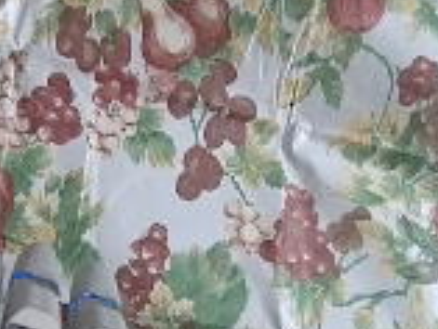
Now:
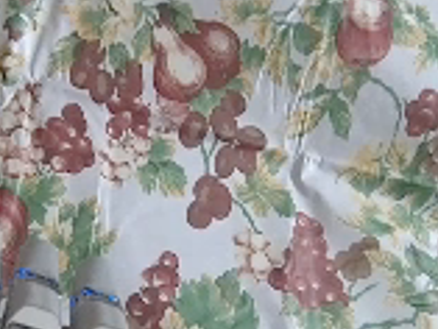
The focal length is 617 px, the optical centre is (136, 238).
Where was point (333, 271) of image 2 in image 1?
[324, 243]
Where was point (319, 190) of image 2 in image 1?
[310, 161]
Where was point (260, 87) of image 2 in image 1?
[251, 55]
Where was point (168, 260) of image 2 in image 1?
[157, 232]
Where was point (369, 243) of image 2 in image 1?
[361, 214]
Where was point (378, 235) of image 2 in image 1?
[369, 206]
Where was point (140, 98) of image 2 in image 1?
[129, 67]
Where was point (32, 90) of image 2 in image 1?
[16, 58]
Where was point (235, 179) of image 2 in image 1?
[225, 150]
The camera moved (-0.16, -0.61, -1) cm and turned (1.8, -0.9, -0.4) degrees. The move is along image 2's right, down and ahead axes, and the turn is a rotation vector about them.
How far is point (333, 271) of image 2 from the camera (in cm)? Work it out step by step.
Same point in image 1: (324, 243)
Lens distortion: small
With the camera's turn undone = (324, 243) rotated by (-1.8, 0.9, 0.4) degrees = (335, 264)
Disparity in y = 264 - 271 = -7 px, too small to triangulate
Estimated depth ≈ 57.6 cm
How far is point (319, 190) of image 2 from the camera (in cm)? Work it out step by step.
Same point in image 1: (310, 161)
Lens distortion: small, but non-square pixels can throw off triangulation
Estimated depth ≈ 58.8 cm
